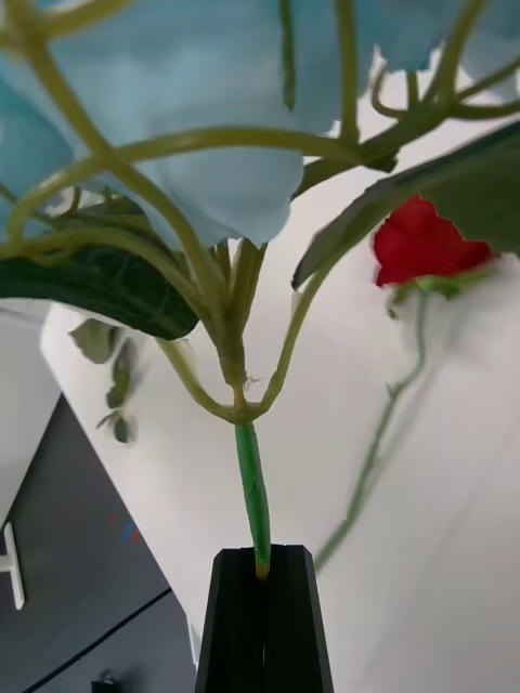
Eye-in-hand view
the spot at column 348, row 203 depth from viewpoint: 39.4 cm
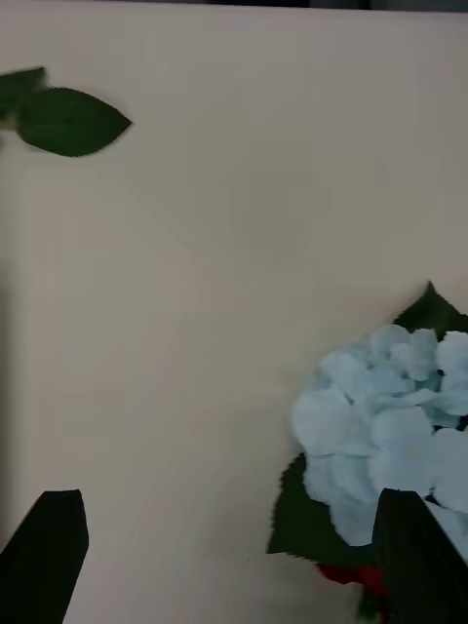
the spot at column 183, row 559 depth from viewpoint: 25.7 cm
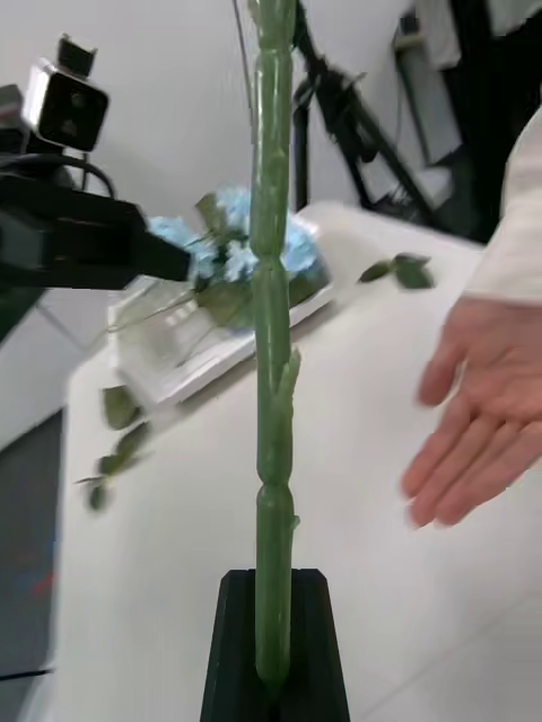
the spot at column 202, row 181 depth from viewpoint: 208.9 cm
